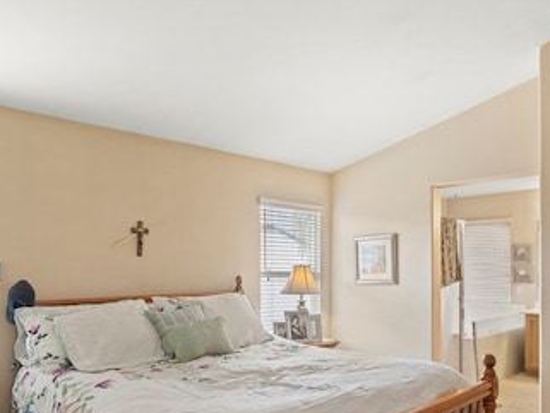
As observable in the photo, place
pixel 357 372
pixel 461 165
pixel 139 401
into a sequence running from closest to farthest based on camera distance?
pixel 139 401 < pixel 357 372 < pixel 461 165

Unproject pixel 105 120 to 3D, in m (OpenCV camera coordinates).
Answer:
(-1.22, -0.60, 3.64)

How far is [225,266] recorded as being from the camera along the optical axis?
4.37 m

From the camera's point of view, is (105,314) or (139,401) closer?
(139,401)

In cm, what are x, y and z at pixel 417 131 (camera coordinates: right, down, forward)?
(131, -67, 466)

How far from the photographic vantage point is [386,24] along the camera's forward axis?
9.75 feet

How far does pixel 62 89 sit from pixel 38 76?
0.20 metres

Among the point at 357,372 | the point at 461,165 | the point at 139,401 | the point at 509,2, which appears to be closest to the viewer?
the point at 139,401

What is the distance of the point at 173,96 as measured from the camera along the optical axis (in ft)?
11.3

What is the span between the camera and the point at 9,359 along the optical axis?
3.06 meters

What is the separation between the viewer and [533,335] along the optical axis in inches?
230

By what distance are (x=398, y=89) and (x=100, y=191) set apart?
7.67ft

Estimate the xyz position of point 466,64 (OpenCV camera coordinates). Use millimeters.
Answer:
(1337, -969, 3593)

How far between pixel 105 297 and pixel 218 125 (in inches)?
62.1

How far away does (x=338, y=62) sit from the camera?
10.9 ft

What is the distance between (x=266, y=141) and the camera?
14.5 ft

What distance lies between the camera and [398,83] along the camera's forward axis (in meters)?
3.73

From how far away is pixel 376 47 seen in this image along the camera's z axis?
3.20m

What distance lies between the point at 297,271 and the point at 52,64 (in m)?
2.62

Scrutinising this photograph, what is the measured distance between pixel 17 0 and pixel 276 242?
3064 mm

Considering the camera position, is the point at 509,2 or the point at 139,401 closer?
the point at 139,401

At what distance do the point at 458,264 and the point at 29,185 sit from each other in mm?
4288

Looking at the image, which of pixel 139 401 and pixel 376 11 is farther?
pixel 376 11
